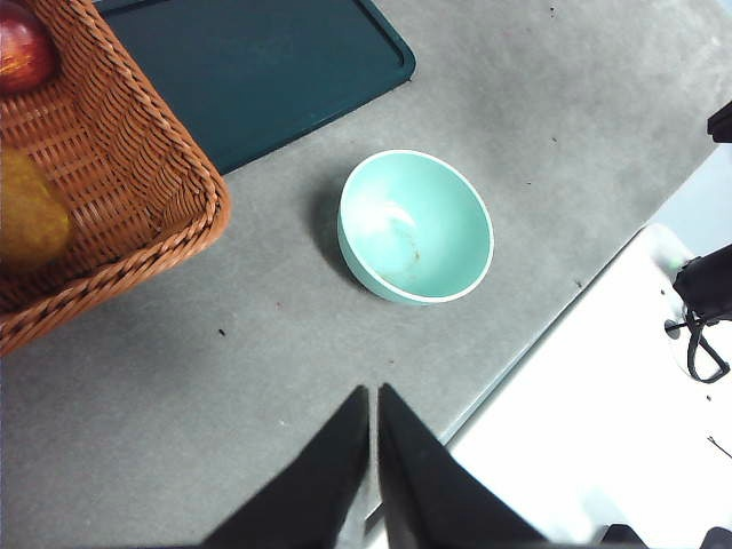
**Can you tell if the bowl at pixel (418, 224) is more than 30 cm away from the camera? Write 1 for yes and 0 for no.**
1

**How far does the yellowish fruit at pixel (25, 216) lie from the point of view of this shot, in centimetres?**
I'd say 26.8 cm.

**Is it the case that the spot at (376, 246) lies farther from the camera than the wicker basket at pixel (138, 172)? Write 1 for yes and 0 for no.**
1

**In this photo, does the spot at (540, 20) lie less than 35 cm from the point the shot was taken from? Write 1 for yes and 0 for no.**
0

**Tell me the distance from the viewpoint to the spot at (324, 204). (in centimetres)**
That's 41.1 cm.

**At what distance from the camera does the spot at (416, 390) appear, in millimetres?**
Approximately 382 mm.

